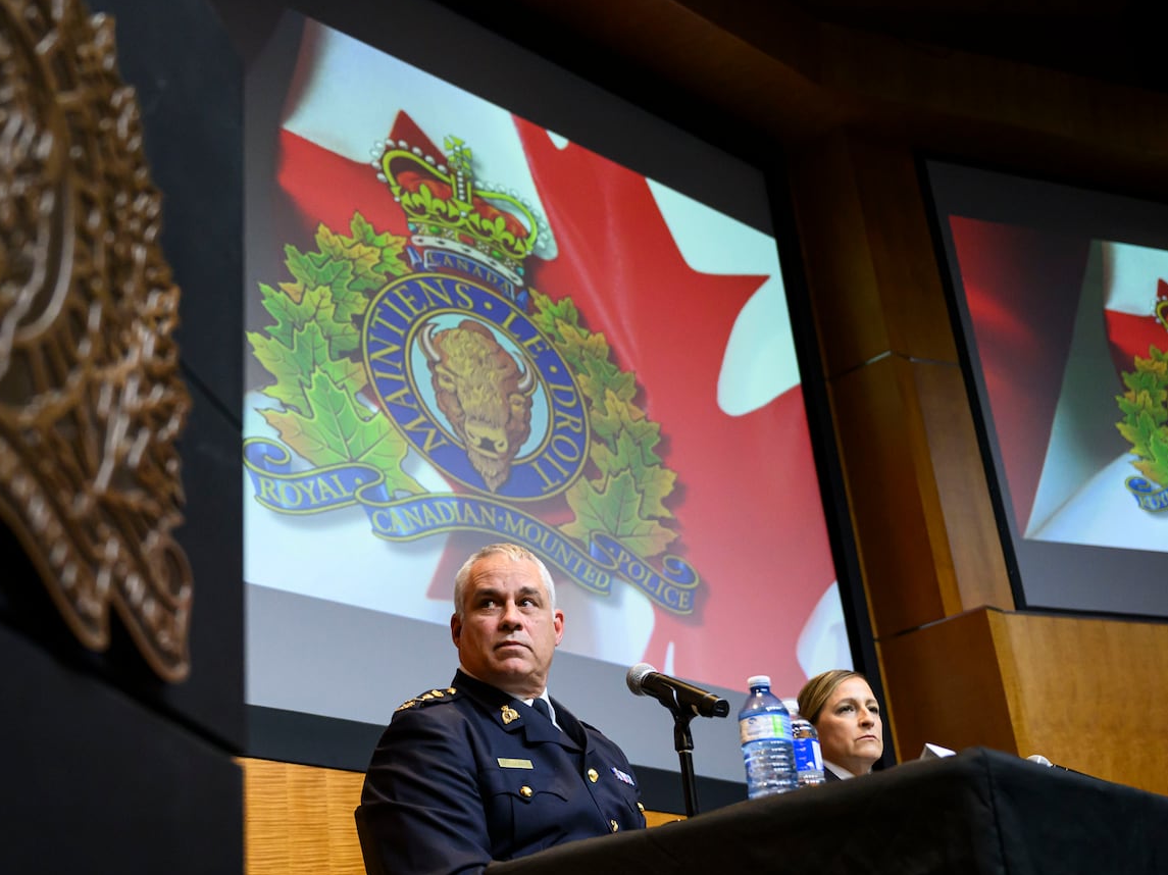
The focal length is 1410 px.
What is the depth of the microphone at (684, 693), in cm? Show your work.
Edge pixels: (627, 671), (727, 716)
Real size across the line of sight ≈ 15.3 cm
Apparent size = √((727 - 627)² + (716 - 671)²) = 110 px
Distance from the camera = focal length × real size / apparent size = 1410 × 15.3 / 110 = 196.1 cm
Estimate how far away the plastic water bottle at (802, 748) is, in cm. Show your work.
Edge pixels: (793, 701), (808, 785)
Real size across the line of sight ≈ 12.9 cm
Apparent size = √((808 - 793)² + (785 - 701)²) = 85 px
Distance from the camera = focal length × real size / apparent size = 1410 × 12.9 / 85 = 214.0 cm
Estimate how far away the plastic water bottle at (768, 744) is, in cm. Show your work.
Edge pixels: (759, 675), (775, 794)
Real size across the line of sight ≈ 19.2 cm
Apparent size = √((775 - 759)² + (794 - 675)²) = 120 px
Distance from the camera = focal length × real size / apparent size = 1410 × 19.2 / 120 = 225.6 cm
